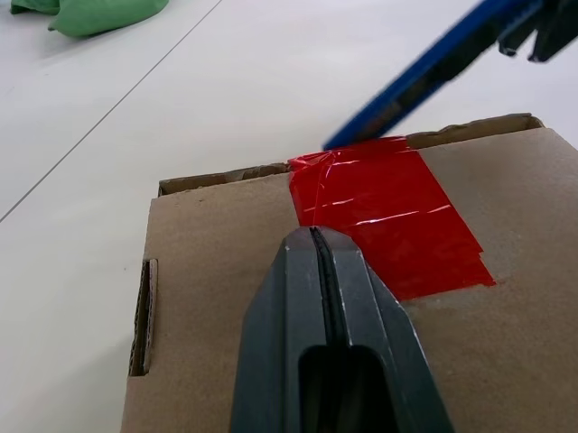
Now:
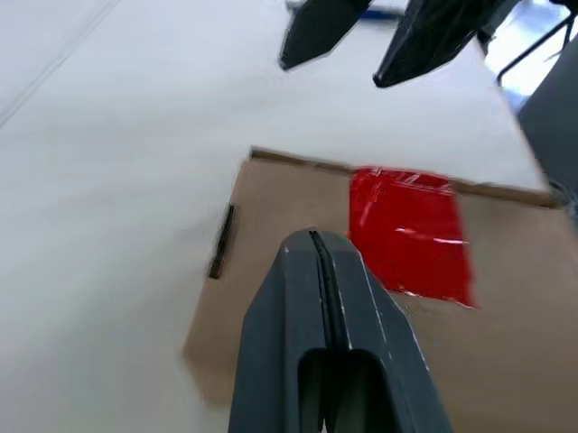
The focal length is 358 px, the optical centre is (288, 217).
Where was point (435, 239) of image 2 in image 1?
moved
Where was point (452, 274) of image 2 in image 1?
on the gripper
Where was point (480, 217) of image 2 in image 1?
moved
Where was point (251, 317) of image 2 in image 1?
on the gripper
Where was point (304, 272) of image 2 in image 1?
on the gripper
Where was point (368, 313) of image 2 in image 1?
on the gripper
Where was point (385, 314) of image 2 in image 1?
on the gripper
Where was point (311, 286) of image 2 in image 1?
on the gripper
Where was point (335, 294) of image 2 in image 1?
on the gripper
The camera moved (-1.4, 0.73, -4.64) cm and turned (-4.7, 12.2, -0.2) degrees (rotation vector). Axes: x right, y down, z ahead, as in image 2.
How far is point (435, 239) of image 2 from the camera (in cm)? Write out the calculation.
In image 1: it moved, so can't triangulate
Depth ≈ 11.3 cm
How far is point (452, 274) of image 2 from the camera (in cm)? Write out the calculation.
In image 1: it moves with the camera, so can't triangulate
Depth ≈ 10.9 cm
